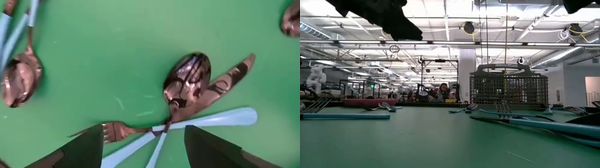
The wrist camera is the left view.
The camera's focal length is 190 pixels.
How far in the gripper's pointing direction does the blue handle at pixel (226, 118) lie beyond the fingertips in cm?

8.6 centimetres.

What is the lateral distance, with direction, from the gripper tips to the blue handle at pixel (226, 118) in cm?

9.5 centimetres to the right.

